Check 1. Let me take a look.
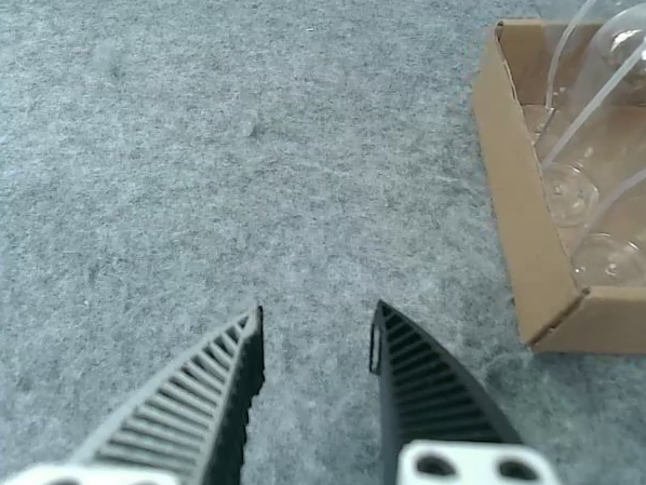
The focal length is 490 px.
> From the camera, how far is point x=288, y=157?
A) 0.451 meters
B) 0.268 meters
B
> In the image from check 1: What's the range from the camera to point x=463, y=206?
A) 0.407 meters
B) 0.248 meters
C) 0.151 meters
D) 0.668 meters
B
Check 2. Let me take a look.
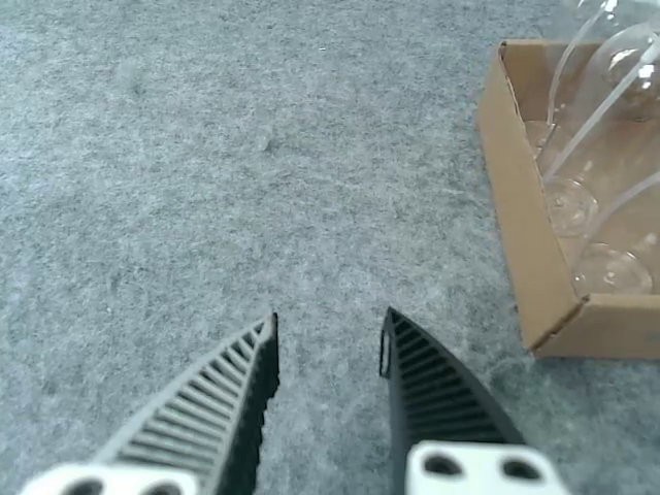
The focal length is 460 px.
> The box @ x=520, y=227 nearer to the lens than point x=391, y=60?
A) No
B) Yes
B
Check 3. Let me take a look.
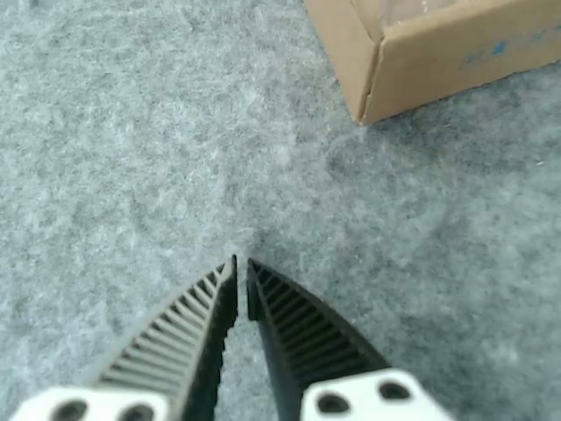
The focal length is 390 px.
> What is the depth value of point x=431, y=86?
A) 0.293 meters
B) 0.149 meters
B
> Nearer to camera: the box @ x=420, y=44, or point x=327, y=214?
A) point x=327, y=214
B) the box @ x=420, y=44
B
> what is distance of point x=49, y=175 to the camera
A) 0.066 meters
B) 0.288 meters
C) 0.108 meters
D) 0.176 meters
D
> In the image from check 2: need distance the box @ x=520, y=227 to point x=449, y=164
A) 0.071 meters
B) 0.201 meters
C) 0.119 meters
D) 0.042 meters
A
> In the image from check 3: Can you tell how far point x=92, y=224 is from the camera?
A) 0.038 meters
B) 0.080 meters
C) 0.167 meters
C
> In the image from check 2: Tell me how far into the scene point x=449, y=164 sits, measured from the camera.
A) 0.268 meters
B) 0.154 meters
A
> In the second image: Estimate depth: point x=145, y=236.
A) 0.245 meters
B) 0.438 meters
A
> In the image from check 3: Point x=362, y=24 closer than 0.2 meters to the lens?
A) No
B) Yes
B
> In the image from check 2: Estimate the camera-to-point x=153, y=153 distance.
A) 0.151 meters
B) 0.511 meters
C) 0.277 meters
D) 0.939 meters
C
